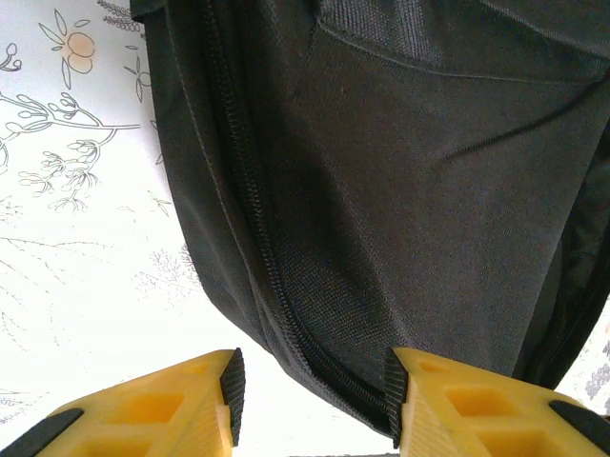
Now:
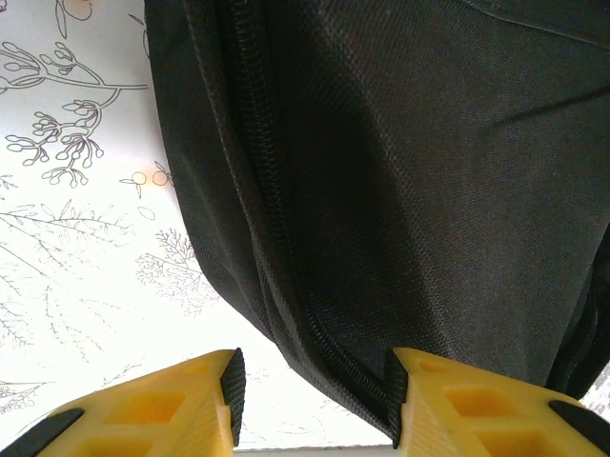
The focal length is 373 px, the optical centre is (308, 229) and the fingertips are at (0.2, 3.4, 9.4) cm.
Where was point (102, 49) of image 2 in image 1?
[101, 96]
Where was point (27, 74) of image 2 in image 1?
[37, 120]
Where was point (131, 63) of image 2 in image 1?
[125, 106]
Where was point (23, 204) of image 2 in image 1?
[31, 230]
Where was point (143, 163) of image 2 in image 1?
[137, 192]
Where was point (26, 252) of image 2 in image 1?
[33, 273]
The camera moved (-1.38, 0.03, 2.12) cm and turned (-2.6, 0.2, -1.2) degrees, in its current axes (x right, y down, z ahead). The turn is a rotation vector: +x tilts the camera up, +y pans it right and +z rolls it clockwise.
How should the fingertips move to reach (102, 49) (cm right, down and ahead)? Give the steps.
Same point in image 1: (101, 96)
Lens distortion: small
Without the rotation = (101, 96) rotated by (2.6, -0.2, 1.2) degrees = (99, 72)
Disparity in y = 72 - 49 = 23 px
Pixels from centre = 72 - 229 = -157 px
Depth = (focal length * move down - pixels from centre * move ahead) / disparity = (373 * 0.03 - (-157) * 2.12) / 23 = (11.19 - (-332.84)) / 23 = 344.03 / 23 = 15.0 cm
Right of the camera = (x - centre x) * depth / focal length = (102 - 308) * 15.0 / 373 = -8.3 cm
Down from the camera = (y - centre y) * depth / focal length = (49 - 229) * 15.0 / 373 = -7.2 cm
Offset = (right, down, depth) - fingertips = (-8.3, -7.2, 15.0) - (0.2, 3.4, 9.4) = (-8.5, -10.6, 5.6) cm
Would closing now pinch that exact spot? no
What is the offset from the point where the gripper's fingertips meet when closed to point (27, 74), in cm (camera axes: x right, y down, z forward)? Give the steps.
Same point in image 1: (37, 120)
Lens distortion: small
Without the rotation = (37, 120) rotated by (2.6, -0.2, 1.2) degrees = (34, 95)
Disparity in y = 95 - 74 = 21 px
Pixels from centre = 95 - 229 = -134 px
Depth = (focal length * move down - pixels from centre * move ahead) / disparity = (373 * 0.03 - (-134) * 2.12) / 21 = (11.19 - (-284.08)) / 21 = 295.27 / 21 = 14.1 cm
Right of the camera: about -10.8 cm
Down from the camera: about -5.9 cm
Offset = (right, down, depth) - fingertips = (-10.8, -5.9, 14.1) - (0.2, 3.4, 9.4) = (-11.0, -9.3, 4.7) cm
Would closing now pinch that exact spot? no
